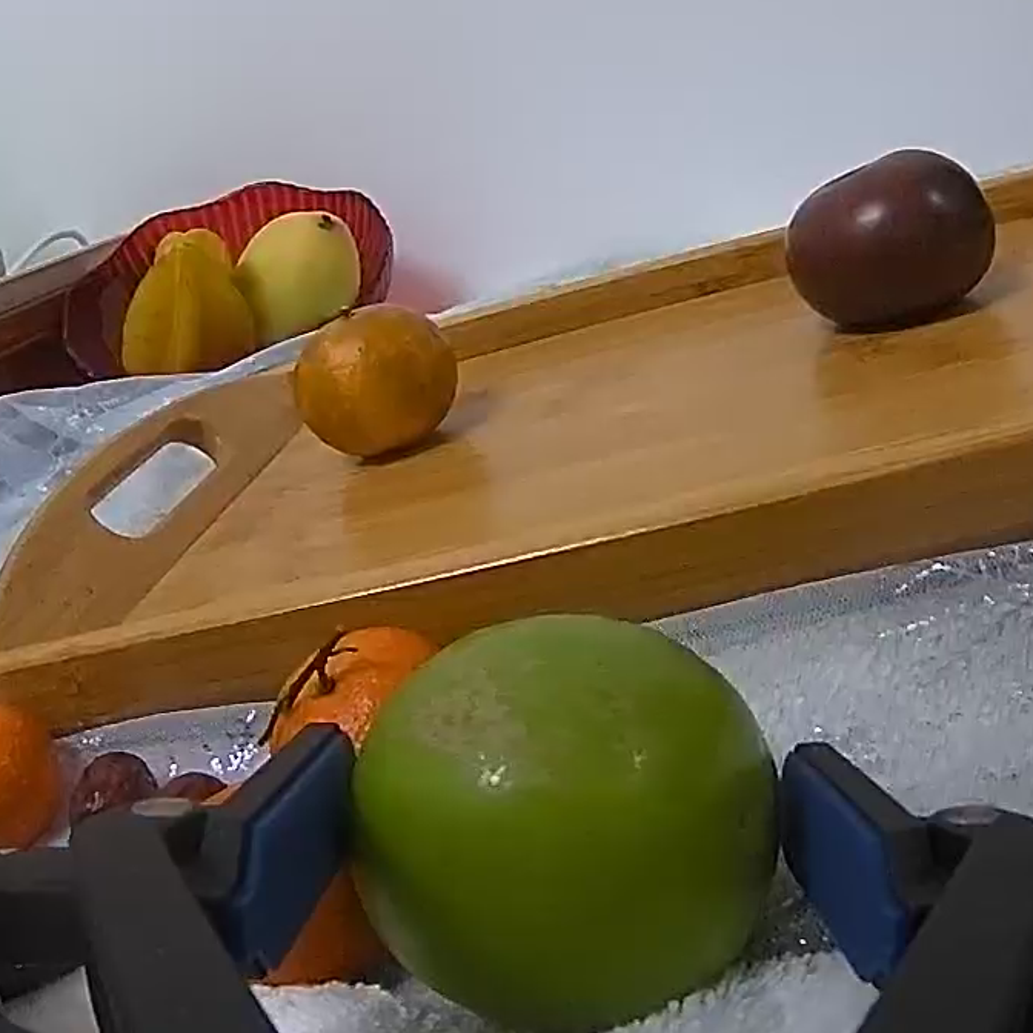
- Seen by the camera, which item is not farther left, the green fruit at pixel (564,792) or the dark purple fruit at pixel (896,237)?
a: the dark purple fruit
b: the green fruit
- a
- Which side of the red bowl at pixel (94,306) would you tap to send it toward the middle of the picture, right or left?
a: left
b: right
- a
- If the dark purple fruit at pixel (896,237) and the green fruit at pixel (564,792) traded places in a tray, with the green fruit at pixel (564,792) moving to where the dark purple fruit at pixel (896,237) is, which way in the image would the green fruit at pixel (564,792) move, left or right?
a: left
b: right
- b
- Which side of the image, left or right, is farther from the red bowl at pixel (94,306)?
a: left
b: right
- b
